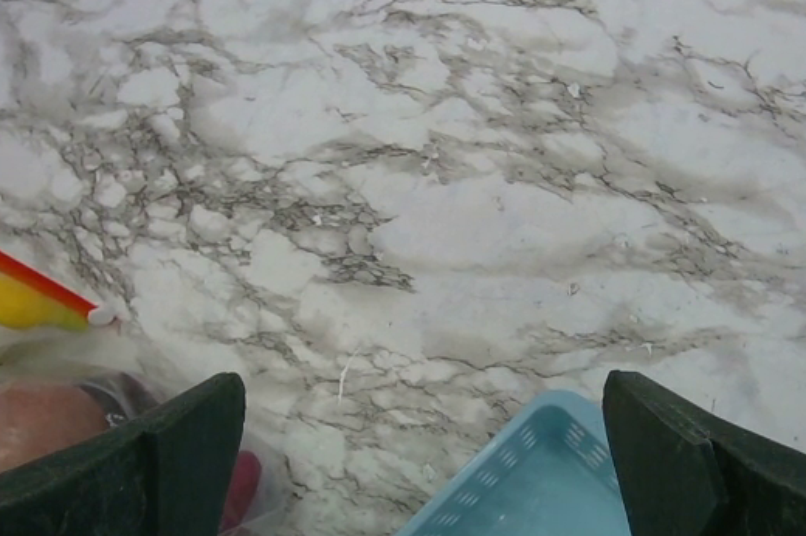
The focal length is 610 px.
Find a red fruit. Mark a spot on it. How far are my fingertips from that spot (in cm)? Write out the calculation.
Where the fingertips would meet: pixel (422, 383), depth ≈ 14.9 cm
Red fruit: pixel (247, 474), depth ≈ 34.2 cm
Ahead = object depth - fingertip depth = 34.2 - 14.9 = 19.3 cm
Right of the fingertips ≈ -10.8 cm
Down from the fingertips ≈ 7.6 cm
Straight-line distance = sqrt(ahead^2 + right^2 + down^2) = sqrt(19.3^2 + (-10.8)^2 + 7.6^2) = 23.4 cm
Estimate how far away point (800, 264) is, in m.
0.371
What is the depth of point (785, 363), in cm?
35.5
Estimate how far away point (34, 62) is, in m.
0.522
